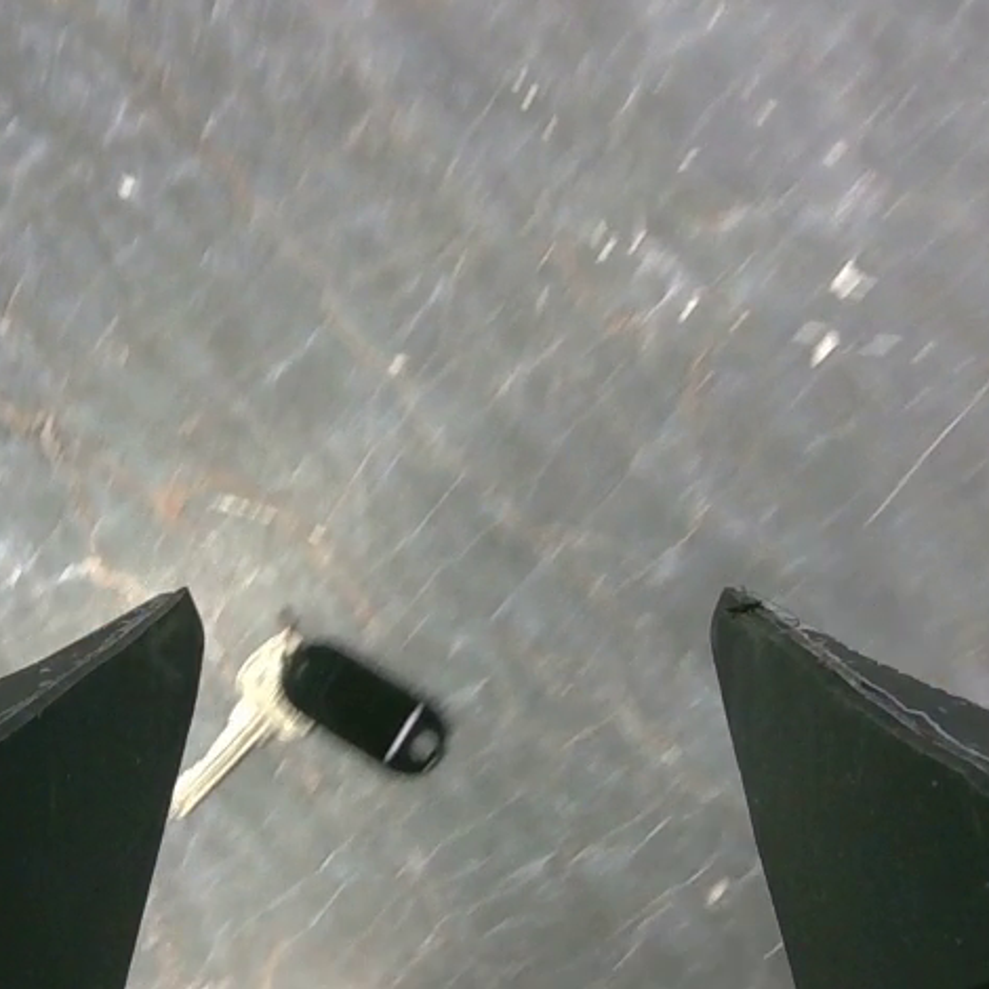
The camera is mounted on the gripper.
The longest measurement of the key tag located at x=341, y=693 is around 1.9 in.
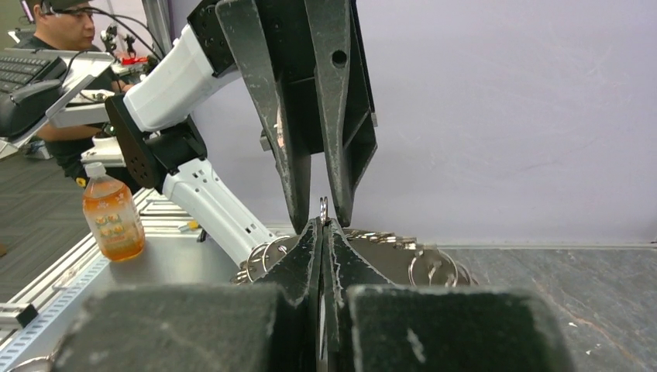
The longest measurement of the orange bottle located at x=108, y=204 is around 8.1 in.
